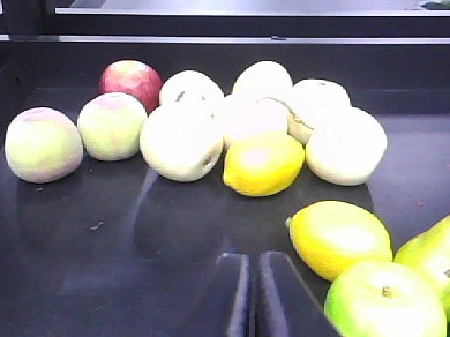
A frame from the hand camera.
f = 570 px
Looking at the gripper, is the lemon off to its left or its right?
right
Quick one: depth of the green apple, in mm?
361
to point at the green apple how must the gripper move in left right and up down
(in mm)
88 to the right, 156 down
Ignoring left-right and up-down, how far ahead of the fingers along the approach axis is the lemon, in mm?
417
